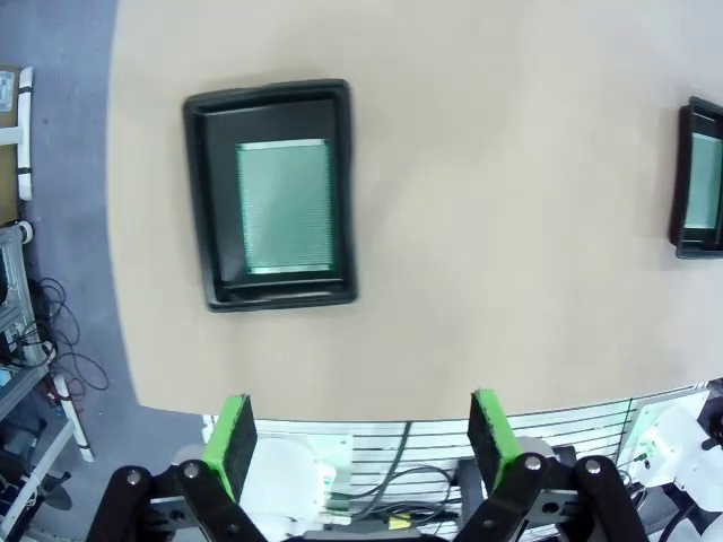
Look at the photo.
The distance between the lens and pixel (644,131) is 0.350 m.
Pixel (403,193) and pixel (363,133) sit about 0.065 m from each other.
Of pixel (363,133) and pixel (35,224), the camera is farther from pixel (35,224).
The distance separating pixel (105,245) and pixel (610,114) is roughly 1.467 m.
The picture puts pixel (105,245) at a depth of 1.237 m.
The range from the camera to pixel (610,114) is 0.343 m.
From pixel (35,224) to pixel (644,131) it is 1.759 m.
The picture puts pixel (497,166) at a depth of 0.356 m.
